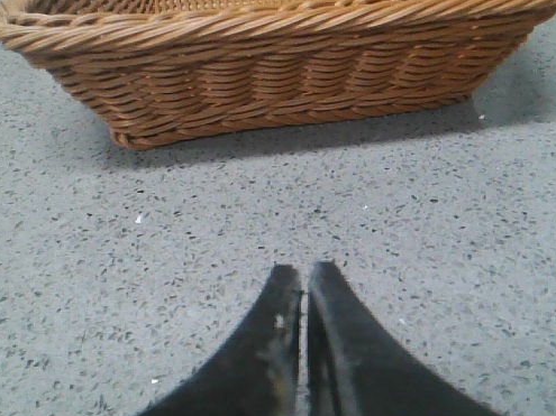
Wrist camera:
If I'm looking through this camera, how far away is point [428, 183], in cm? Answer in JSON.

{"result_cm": 22.3}

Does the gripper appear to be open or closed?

The gripper appears to be closed or very nearly closed.

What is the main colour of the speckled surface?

Grey.

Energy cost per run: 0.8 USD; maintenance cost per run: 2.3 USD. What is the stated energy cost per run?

The stated energy cost per run is 0.8 USD.

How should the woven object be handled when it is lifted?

Grip the rim gently and keep it level.

